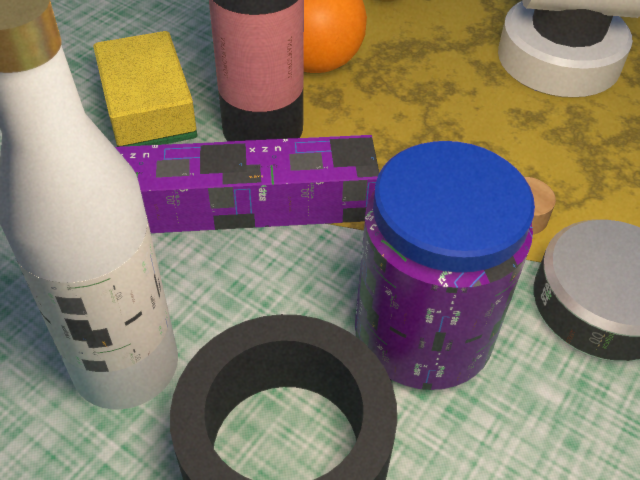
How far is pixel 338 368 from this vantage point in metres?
0.386

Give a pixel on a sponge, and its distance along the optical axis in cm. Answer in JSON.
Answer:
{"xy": [145, 90], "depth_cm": 53.2}

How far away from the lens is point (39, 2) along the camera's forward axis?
0.841 ft

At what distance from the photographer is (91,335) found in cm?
35.6

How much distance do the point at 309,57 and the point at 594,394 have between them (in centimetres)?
31.0

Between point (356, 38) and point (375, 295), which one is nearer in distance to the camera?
point (375, 295)

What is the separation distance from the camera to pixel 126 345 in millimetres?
371

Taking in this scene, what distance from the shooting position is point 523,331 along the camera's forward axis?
45.0 centimetres

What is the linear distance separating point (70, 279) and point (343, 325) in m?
0.179

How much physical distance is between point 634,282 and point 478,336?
11.2 cm

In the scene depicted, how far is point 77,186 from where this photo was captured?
297mm

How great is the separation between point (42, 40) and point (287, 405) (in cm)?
23.7

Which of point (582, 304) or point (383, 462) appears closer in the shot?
point (383, 462)

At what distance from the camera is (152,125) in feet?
1.742

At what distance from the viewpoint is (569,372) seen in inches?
17.05

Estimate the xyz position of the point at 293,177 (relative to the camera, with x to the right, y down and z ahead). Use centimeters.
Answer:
(-1.6, -3.9, 47.1)

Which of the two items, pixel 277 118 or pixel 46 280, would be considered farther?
pixel 277 118

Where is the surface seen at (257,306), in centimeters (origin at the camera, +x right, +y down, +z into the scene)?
(-3.8, 4.0, 45.8)
